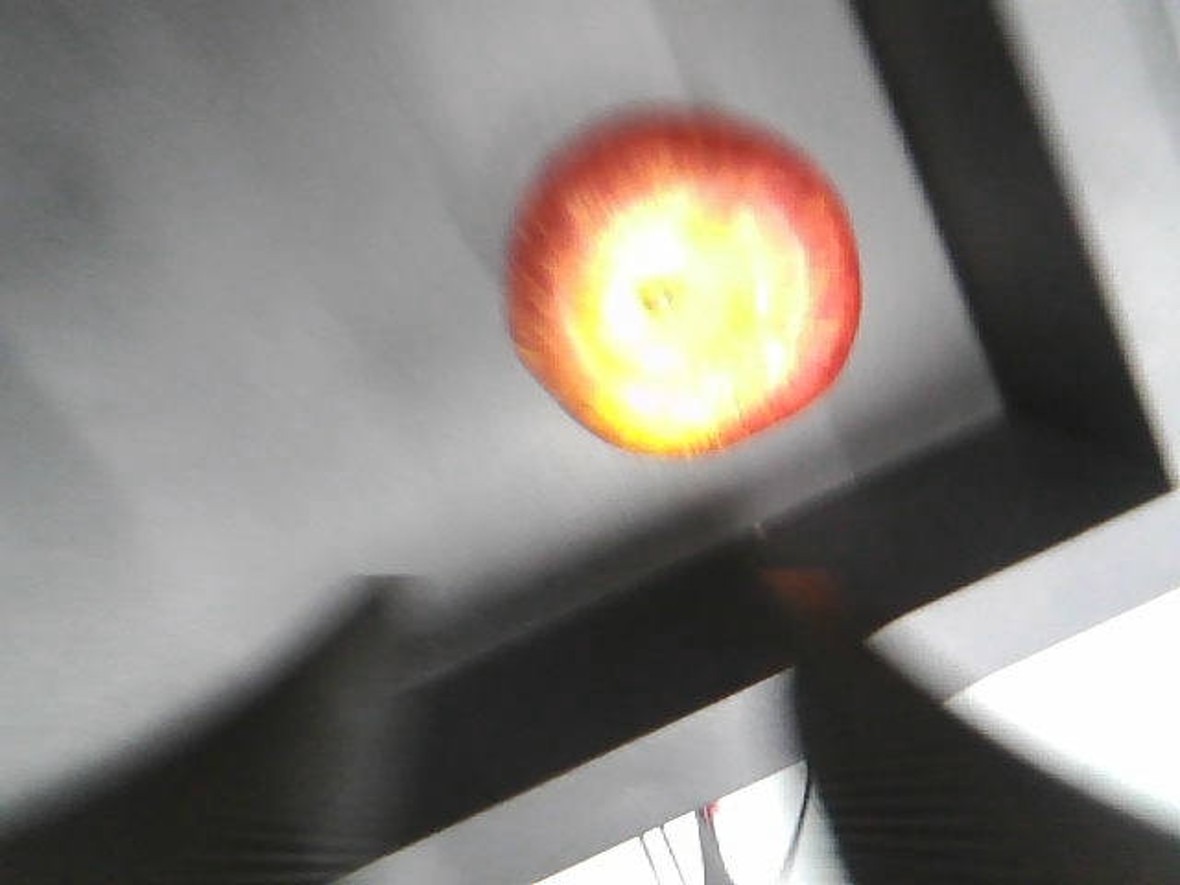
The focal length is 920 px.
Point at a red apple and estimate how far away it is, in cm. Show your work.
Location: (686, 277)
Endpoints: (507, 283), (858, 283)
Size in the image = 858 - 507 = 351 px
True size: about 6.6 cm
Distance = focal length * true size / size in the image = 920 * 6.6 / 351 = 17.3 cm
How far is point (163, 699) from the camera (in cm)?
26.2
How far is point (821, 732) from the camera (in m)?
0.094
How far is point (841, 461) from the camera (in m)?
0.250
